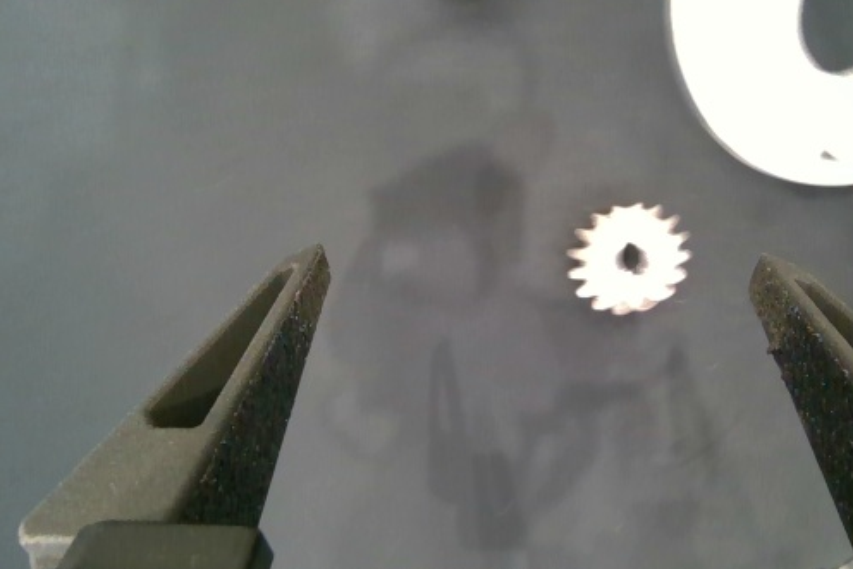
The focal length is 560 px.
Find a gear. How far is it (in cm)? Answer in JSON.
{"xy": [633, 256], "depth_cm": 22.5}
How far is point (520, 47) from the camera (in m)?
0.221
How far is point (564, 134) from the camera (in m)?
0.229
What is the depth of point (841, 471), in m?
0.093
